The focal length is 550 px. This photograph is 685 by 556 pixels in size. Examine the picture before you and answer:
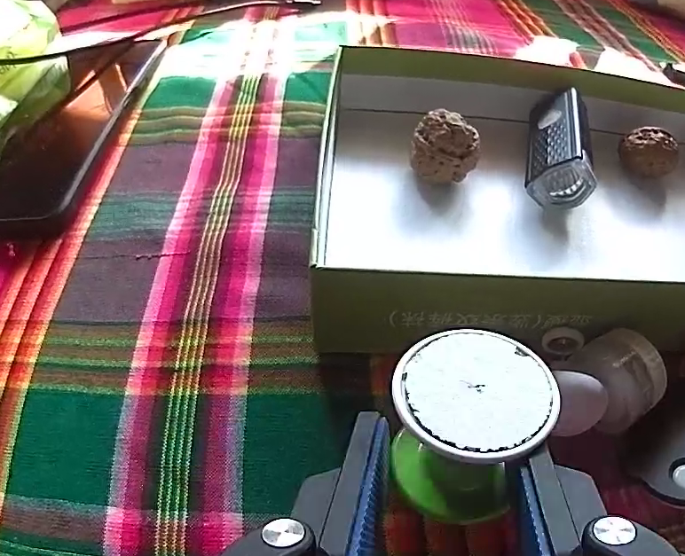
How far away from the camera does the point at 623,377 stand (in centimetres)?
13.1

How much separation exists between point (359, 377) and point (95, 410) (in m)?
0.083

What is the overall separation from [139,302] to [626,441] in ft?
0.534

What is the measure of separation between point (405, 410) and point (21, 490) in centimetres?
11.9

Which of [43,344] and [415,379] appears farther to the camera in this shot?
[43,344]

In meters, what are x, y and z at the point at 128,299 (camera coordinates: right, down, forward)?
(-0.076, 0.007, 0.182)

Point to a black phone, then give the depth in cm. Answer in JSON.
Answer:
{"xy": [36, 154], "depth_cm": 23.3}

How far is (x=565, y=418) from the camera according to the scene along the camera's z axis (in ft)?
0.432

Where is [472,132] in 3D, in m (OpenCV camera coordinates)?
(0.050, -0.057, 0.204)

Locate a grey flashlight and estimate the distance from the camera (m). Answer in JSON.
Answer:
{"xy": [561, 147], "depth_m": 0.202}

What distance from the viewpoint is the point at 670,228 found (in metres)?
0.209

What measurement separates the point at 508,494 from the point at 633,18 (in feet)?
1.645

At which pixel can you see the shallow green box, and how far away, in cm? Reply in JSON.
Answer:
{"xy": [578, 301], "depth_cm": 14.2}

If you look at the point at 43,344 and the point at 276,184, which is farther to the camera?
the point at 276,184

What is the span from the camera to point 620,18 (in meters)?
0.422

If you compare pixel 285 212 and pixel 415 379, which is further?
pixel 285 212

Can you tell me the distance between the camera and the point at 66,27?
364 millimetres

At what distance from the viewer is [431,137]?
0.204 meters

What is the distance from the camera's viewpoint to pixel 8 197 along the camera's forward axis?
20.7 cm

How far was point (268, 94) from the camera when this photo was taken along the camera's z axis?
273 millimetres

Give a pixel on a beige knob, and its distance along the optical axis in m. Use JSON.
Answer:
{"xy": [623, 378], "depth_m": 0.131}
